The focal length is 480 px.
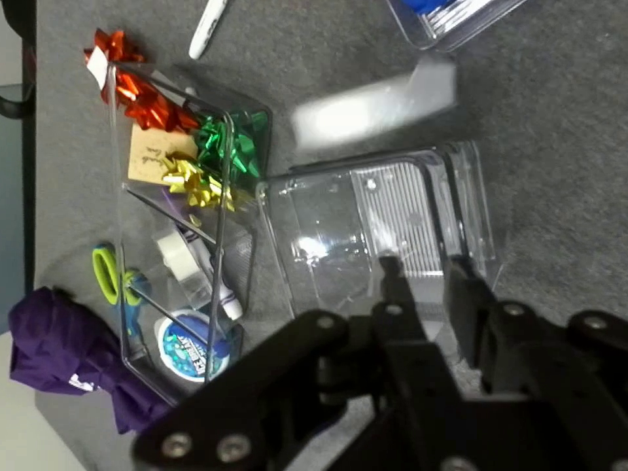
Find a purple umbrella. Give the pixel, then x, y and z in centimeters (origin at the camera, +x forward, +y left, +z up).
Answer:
(57, 346), at (68.1, 35.1, -15.2)

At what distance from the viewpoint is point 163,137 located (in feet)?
1.395

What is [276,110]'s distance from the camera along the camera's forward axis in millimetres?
368

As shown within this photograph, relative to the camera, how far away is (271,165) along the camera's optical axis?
15.45 inches

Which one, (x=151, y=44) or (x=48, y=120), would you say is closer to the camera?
(x=151, y=44)

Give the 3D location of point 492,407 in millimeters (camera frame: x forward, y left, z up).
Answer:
(91, -34, -33)

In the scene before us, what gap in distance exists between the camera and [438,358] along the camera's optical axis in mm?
97

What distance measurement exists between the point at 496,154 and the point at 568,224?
5.7 centimetres

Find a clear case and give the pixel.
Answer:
(220,242)

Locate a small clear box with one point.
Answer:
(393, 215)

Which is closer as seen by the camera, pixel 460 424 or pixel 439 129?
pixel 460 424

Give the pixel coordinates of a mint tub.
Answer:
(188, 346)

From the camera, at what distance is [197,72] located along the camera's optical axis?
403mm

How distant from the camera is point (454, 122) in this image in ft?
0.937

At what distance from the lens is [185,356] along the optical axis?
54.2 cm

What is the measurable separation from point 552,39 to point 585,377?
21.2 cm

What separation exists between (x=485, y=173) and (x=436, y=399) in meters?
0.226

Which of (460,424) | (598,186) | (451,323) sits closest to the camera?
(460,424)

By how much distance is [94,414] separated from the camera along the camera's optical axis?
0.837 m

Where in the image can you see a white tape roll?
[178, 255]

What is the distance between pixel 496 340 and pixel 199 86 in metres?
0.352

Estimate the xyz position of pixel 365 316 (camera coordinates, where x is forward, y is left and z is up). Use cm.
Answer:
(13.3, -1.4, -2.3)
